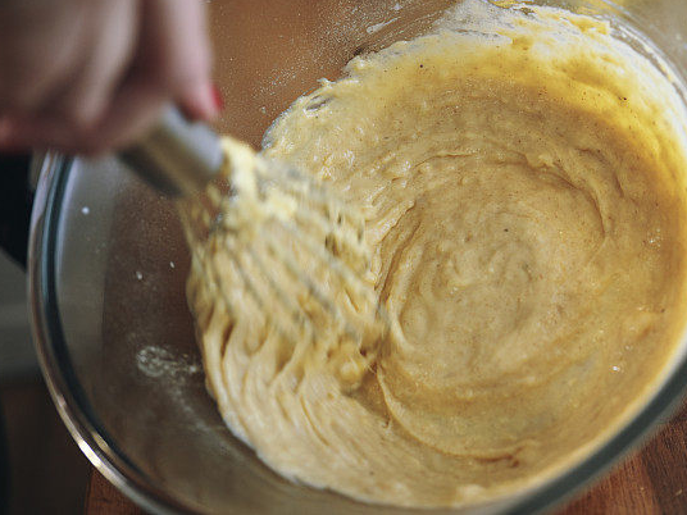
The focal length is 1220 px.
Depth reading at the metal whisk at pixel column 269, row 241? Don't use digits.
Four hundred forty-seven millimetres.
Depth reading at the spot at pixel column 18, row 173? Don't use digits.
Five hundred twenty-two millimetres.
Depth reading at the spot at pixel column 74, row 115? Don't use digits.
Three hundred seventeen millimetres.
